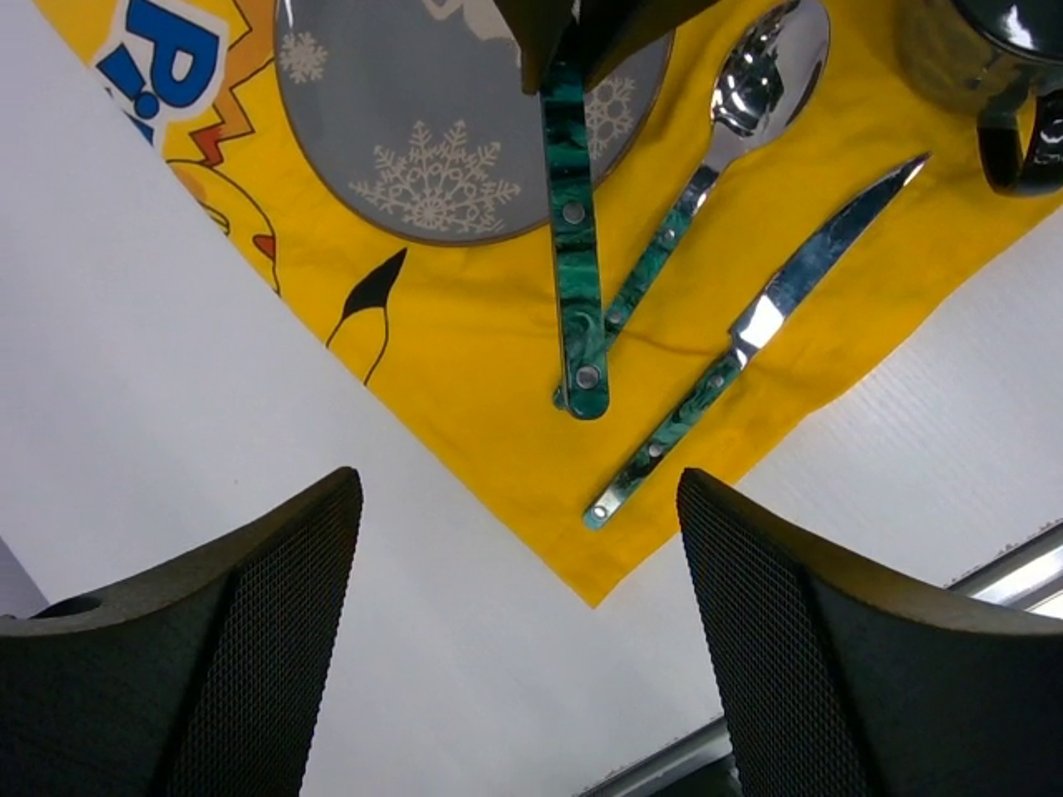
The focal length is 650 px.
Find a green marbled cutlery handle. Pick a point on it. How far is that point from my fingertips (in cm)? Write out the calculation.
Where the fingertips would meet: pixel (518, 482), depth: about 14.9 cm
Green marbled cutlery handle: pixel (724, 369), depth: about 31.5 cm
Forward = object depth - fingertip depth = 31.5 - 14.9 = 16.6 cm
Right of the fingertips: about 9.6 cm
Down from the fingertips: about -3.4 cm
Total distance = sqrt(forward^2 + right^2 + down^2) = sqrt(16.6^2 + 9.6^2 + (-3.4)^2) = 19.5 cm
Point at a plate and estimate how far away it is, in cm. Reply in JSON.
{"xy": [411, 117], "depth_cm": 34.1}
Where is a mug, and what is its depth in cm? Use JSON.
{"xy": [975, 57], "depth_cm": 21.2}
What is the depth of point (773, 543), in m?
0.097
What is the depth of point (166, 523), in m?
0.462
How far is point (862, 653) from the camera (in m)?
0.069
